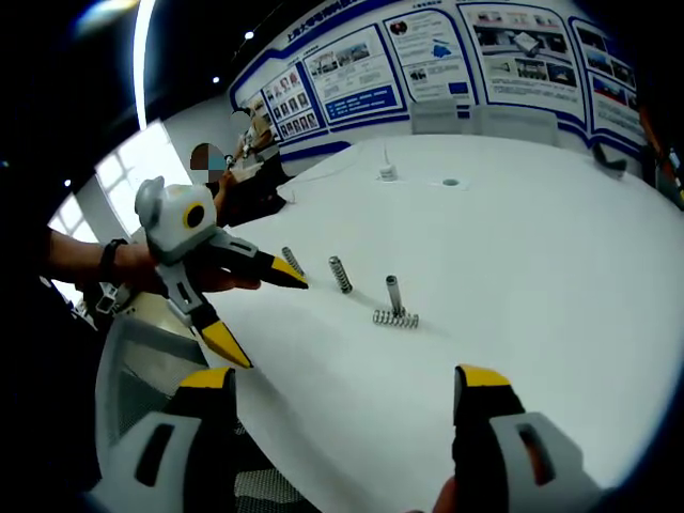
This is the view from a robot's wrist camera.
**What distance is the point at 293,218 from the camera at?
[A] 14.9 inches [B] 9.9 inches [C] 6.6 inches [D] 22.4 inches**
D

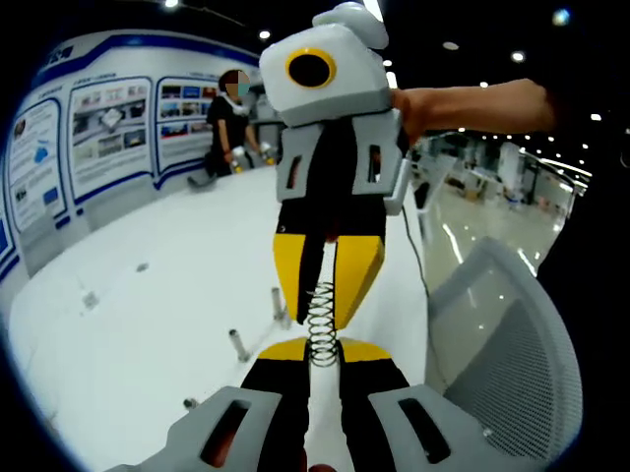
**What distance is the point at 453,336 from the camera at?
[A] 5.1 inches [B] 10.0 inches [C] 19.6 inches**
B

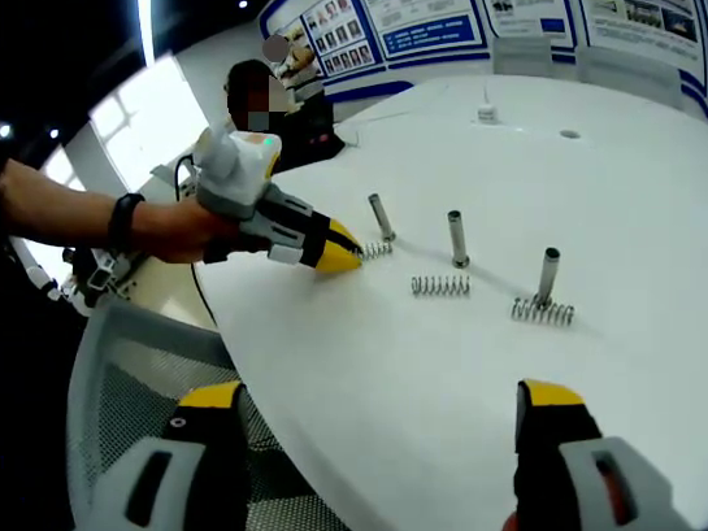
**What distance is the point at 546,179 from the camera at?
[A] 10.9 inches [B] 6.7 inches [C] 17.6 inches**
A

